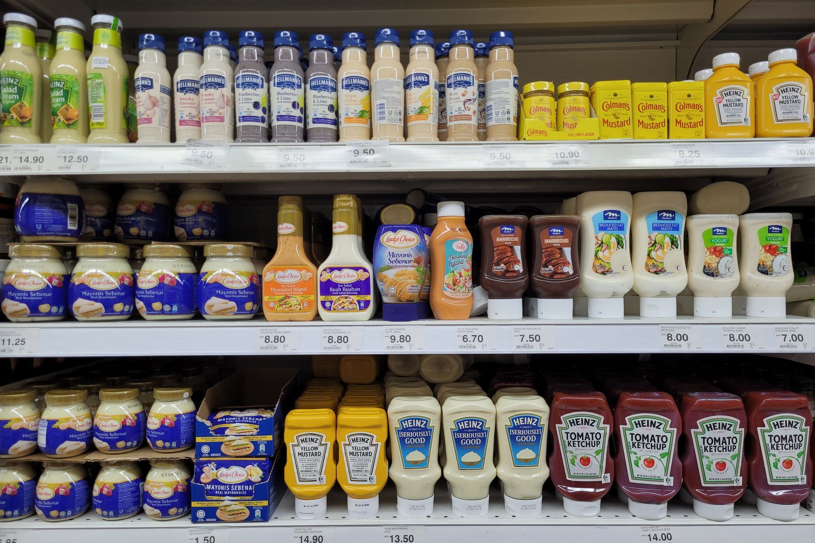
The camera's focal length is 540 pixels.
| the glass mayonnaise jar located at (102, 283) z-depth | 0.818 metres |
| real distance the yellow squeeze bottle located at (310, 459) to the glass mayonnaise jar located at (102, 283) | 0.412 metres |
| measured depth of the red ketchup bottle located at (714, 452) | 0.804 metres |
